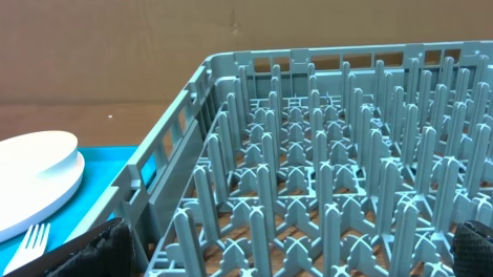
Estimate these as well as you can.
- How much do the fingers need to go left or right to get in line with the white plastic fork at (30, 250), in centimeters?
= 24.9 to the left
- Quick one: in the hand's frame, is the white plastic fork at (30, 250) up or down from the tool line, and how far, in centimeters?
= 18.0 down
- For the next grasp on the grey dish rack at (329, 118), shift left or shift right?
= right
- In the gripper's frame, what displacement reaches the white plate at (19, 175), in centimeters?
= 29.2 to the left, then 13.9 down, then 22.4 forward
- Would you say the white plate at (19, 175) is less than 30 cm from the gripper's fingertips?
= No.
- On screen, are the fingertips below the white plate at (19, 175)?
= Yes.
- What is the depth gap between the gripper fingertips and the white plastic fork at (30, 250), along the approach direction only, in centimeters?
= 16.2
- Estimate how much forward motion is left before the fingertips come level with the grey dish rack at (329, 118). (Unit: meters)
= 0.397
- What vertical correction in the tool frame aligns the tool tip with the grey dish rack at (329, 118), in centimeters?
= 15.2 down
